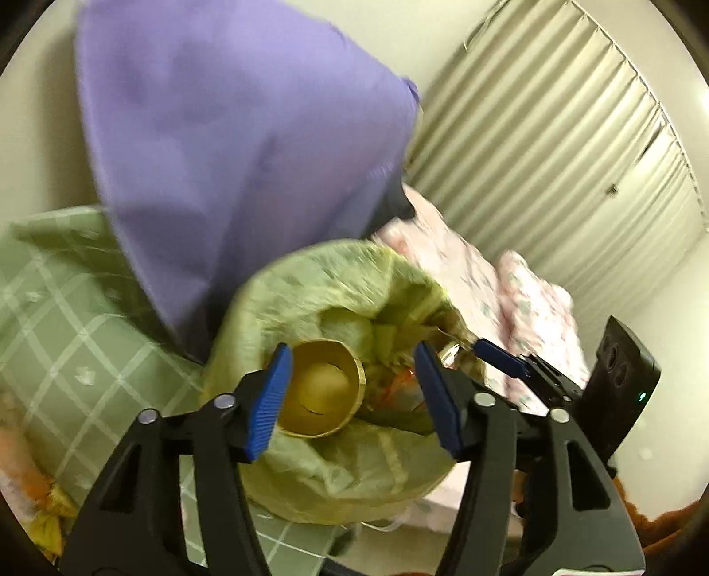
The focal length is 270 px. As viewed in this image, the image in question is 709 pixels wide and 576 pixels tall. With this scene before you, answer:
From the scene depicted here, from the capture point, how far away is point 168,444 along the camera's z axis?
5.7 centimetres

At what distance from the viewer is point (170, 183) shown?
0.15 metres

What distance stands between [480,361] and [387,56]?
3.145 ft

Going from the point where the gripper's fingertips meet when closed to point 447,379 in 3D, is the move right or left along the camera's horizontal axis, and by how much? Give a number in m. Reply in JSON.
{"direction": "right", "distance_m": 0.034}

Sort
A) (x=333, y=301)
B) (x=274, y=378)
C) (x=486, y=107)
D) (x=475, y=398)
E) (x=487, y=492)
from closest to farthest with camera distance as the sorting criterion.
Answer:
(x=487, y=492), (x=475, y=398), (x=274, y=378), (x=333, y=301), (x=486, y=107)

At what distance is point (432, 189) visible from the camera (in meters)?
1.83

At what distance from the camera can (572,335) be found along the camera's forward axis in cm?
133.1

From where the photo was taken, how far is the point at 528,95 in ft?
3.82

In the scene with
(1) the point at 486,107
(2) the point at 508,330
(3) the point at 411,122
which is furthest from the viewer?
(1) the point at 486,107

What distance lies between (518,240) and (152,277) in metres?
2.15

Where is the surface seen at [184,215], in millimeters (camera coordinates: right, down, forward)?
(-121, -50, 165)

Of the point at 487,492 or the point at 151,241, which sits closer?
the point at 487,492

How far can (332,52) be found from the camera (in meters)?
0.24

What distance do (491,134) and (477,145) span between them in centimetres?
13.5

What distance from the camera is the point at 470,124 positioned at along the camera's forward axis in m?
1.46

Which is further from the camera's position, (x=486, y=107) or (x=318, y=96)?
(x=486, y=107)

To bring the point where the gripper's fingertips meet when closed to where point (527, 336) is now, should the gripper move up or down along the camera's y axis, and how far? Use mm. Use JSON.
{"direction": "down", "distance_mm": 188}

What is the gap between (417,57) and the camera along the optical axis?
843 millimetres

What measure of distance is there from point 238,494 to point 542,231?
2.21m

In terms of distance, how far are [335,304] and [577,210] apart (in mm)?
2148

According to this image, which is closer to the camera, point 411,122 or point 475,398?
point 475,398

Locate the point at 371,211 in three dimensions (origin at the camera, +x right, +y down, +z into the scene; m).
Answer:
(0.048, -0.183, 0.660)

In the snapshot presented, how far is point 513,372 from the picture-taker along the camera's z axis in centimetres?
19.9

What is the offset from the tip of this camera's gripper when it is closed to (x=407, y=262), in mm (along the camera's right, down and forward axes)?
(53, -56, 124)

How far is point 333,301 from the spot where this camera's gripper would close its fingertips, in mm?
98

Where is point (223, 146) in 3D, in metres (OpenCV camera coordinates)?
(-0.096, -0.103, 0.167)

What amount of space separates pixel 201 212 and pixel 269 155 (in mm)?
76
